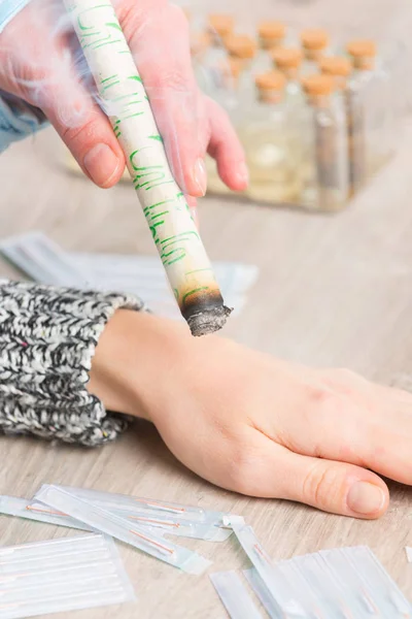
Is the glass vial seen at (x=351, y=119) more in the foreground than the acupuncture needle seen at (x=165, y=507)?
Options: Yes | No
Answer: No
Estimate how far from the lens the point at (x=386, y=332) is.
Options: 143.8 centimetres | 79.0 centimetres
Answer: 79.0 centimetres
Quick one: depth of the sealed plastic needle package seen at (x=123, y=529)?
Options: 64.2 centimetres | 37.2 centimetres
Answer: 64.2 centimetres
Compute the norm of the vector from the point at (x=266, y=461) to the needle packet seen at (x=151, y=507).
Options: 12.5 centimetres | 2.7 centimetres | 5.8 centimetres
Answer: 5.8 centimetres
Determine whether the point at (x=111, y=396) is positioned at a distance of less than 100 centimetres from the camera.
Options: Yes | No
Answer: Yes
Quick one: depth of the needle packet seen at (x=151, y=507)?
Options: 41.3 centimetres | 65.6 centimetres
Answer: 65.6 centimetres
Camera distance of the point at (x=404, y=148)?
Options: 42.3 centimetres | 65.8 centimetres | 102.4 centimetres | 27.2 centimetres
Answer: 102.4 centimetres
